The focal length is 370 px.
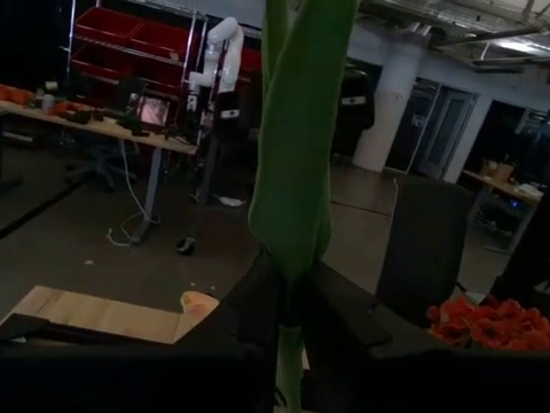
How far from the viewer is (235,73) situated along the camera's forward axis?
2306 millimetres

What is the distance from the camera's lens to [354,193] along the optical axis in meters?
5.00

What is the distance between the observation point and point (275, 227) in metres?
0.10

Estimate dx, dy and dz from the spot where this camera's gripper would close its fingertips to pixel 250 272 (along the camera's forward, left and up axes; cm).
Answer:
(-1.8, 1.1, 0.4)

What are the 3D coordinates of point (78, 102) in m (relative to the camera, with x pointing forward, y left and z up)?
(2.791, 1.520, 0.802)

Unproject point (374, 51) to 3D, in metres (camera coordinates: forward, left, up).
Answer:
(5.303, -1.397, 2.193)

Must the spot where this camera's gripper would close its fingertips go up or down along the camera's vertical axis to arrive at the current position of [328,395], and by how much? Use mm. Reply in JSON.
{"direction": "down", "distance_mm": 20}

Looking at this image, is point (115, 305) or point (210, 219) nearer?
point (115, 305)

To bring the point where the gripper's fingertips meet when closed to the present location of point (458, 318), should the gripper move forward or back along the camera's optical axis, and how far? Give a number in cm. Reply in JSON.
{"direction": "forward", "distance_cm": 27.5}

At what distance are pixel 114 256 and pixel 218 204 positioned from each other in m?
0.79

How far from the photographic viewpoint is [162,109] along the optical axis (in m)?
2.81

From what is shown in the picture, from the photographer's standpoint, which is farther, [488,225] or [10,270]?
[488,225]

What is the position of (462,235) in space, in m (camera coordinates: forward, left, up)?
(1.404, -0.695, -0.109)

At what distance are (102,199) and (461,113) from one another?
186.21 inches

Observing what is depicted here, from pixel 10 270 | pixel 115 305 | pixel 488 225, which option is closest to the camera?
pixel 115 305

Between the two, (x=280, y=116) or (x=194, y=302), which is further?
(x=194, y=302)

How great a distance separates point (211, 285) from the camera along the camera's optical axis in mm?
2428

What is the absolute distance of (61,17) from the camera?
343.3 centimetres

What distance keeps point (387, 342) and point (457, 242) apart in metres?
1.49

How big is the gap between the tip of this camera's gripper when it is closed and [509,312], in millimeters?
364

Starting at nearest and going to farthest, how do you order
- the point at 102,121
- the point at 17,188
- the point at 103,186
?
the point at 102,121, the point at 17,188, the point at 103,186

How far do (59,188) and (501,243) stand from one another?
508.6 centimetres

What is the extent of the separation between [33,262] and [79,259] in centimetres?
25.4

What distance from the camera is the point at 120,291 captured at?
6.946 ft

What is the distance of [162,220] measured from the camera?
312.3 centimetres

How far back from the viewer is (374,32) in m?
5.26

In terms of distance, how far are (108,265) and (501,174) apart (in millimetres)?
4855
